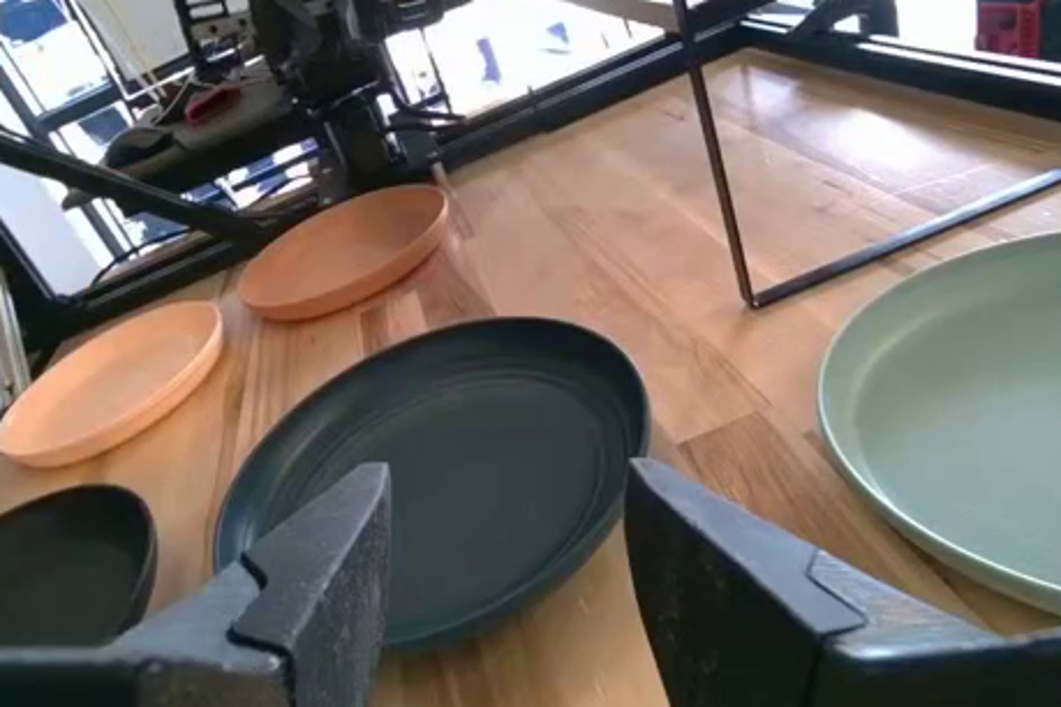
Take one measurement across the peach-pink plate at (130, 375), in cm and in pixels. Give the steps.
Real size: about 18.3 cm
Opposite edges: (9, 456), (220, 315)
Size in the image = sqrt((220 - 9)^2 + (456 - 315)^2) = 254 px
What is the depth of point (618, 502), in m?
0.27
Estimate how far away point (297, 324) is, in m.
0.56
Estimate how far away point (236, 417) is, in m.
0.48
